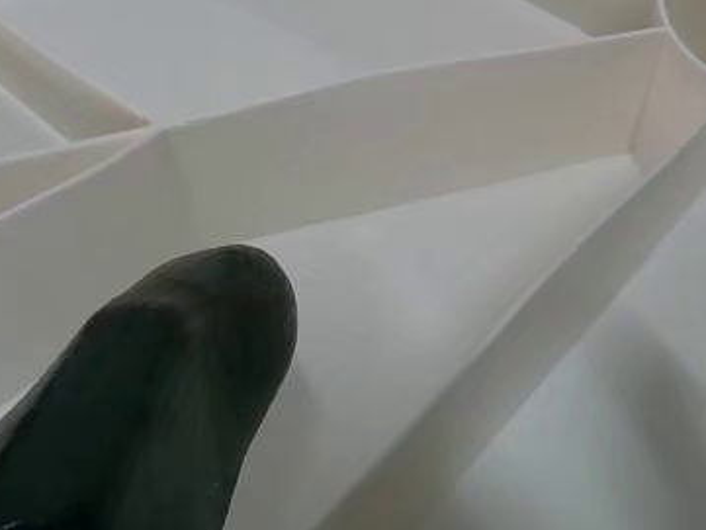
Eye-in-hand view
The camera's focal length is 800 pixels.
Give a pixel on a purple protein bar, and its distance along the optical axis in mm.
I don't see any purple protein bar in this image.
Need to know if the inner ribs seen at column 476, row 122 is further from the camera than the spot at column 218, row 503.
yes
